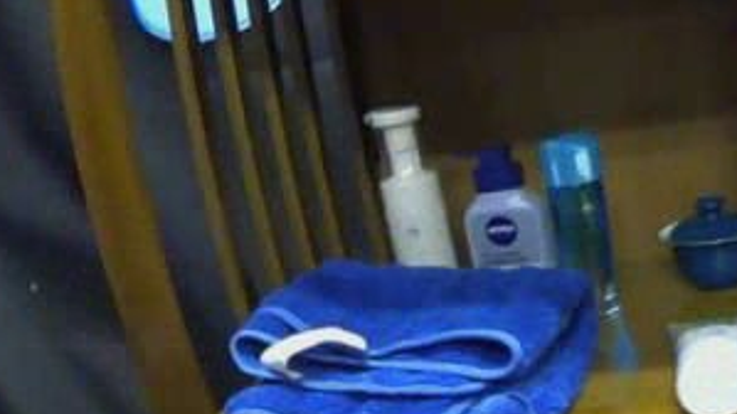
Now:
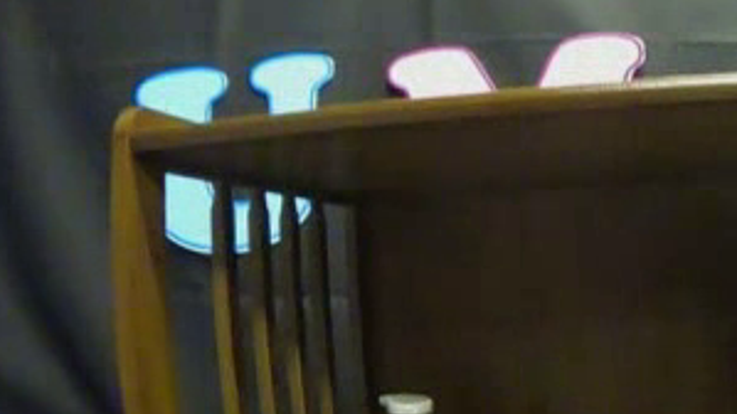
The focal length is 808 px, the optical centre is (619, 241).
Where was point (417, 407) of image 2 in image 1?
[403, 117]
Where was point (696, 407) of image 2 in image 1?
[704, 103]
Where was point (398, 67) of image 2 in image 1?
out of view
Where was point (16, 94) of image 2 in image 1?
out of view
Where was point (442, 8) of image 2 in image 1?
out of view
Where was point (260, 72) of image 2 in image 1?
out of view
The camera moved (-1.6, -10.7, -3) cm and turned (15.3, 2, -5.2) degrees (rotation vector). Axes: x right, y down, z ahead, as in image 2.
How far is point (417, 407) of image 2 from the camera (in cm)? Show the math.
Same point in image 1: (403, 117)
Lens distortion: too large to triangulate
Depth by eye ≈ 58.3 cm
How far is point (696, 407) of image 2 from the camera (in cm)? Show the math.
Same point in image 1: (704, 103)
Lens distortion: too large to triangulate
Depth by eye ≈ 68.5 cm
